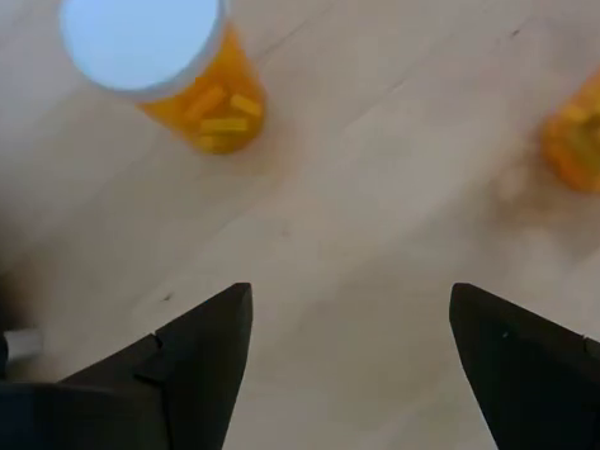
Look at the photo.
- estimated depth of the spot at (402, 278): 17 cm.
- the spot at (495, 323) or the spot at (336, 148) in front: The spot at (495, 323).
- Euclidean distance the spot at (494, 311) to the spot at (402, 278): 8 cm.
